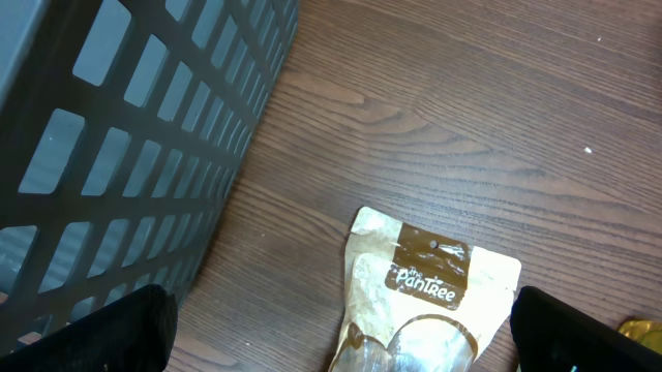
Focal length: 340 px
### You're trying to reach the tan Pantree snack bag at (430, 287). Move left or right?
right

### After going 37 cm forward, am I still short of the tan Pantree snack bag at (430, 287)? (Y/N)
N

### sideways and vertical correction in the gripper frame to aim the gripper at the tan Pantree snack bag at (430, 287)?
right: 8.8 cm, down: 14.0 cm

